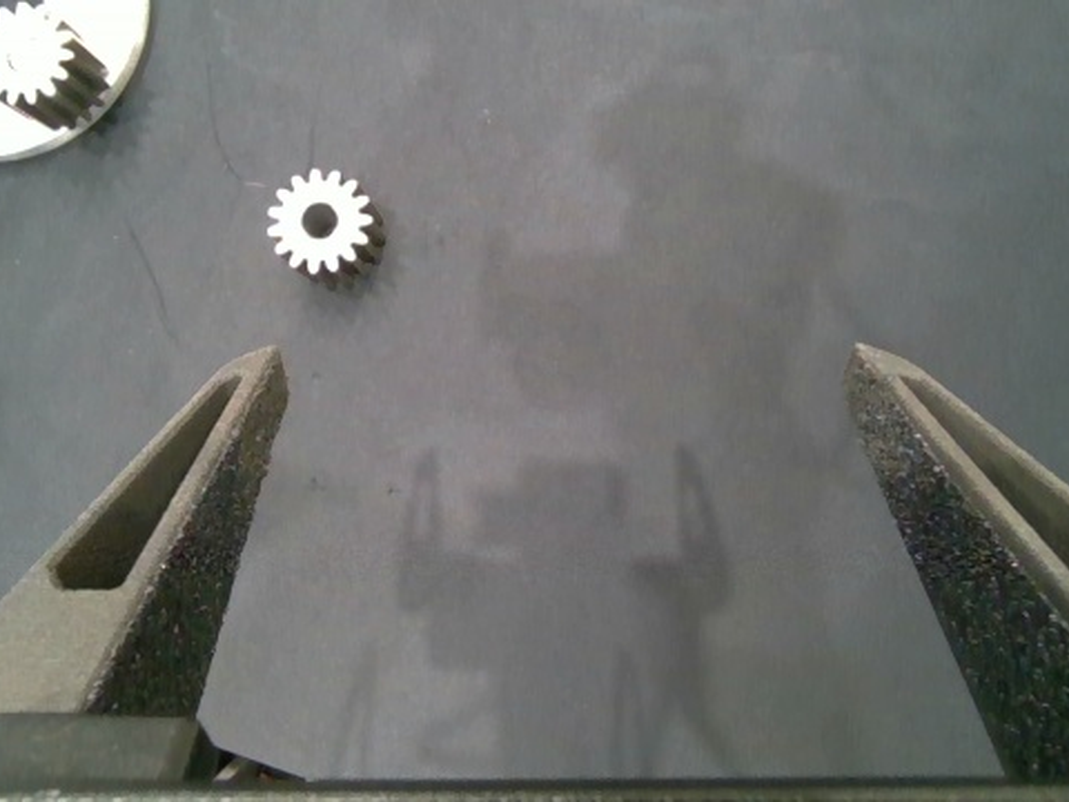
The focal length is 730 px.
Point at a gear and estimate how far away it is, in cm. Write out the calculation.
Pixel: (326, 232)
Opposite edges: (292, 184), (357, 274)
Span in the image = √((357 - 292)² + (274 - 184)²) = 111 px
Actual span ≈ 4.3 cm
Distance from the camera = focal length · actual span / span in the image = 730 · 4.3 / 111 = 28.3 cm
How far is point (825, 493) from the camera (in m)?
0.29
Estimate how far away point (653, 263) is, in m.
0.30
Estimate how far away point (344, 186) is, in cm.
28.4
